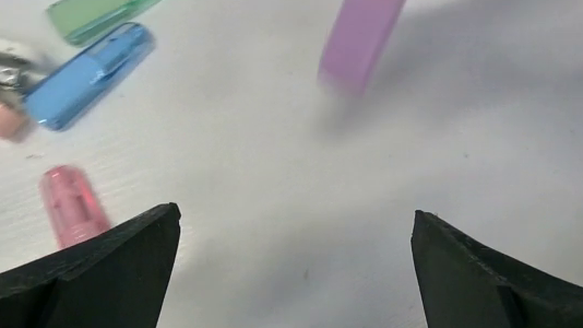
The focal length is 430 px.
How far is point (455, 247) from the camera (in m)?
0.11
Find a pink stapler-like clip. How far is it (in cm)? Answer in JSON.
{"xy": [78, 219], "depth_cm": 23.6}
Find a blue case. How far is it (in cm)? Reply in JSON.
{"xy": [63, 96], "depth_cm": 24.6}
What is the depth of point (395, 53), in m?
0.32
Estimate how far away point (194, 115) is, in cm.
27.4
